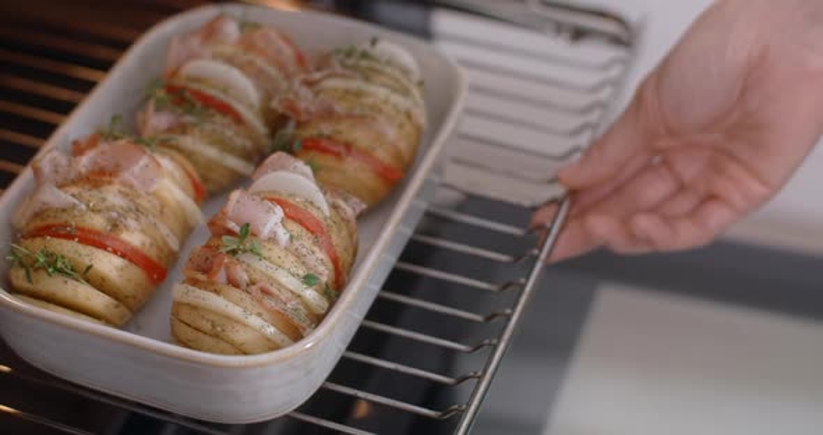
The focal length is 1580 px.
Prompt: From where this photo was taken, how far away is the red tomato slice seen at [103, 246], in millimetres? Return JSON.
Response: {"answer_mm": 669}

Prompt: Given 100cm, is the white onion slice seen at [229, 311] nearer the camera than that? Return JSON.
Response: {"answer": true}

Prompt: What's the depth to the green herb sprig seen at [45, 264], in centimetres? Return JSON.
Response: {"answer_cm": 65.4}

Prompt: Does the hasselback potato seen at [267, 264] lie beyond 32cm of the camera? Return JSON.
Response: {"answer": true}

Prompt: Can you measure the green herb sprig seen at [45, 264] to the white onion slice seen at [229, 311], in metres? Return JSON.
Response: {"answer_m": 0.081}

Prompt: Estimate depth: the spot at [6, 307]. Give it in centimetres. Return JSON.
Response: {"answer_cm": 63.2}

